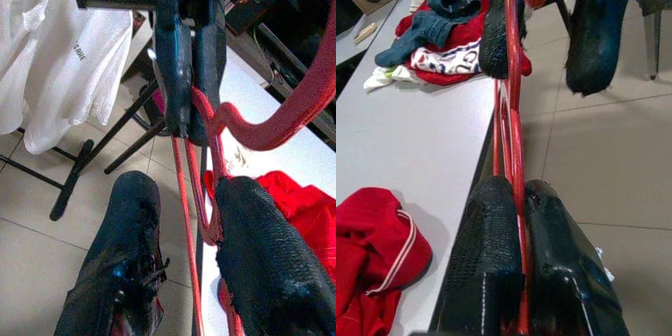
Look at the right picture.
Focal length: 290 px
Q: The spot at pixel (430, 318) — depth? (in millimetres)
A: 340
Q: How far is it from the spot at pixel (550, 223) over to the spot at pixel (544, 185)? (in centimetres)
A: 1.6
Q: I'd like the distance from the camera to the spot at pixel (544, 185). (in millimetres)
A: 80
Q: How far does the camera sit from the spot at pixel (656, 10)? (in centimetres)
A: 99.4
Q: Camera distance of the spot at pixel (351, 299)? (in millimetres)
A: 358
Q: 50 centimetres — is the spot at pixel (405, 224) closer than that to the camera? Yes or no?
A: Yes.
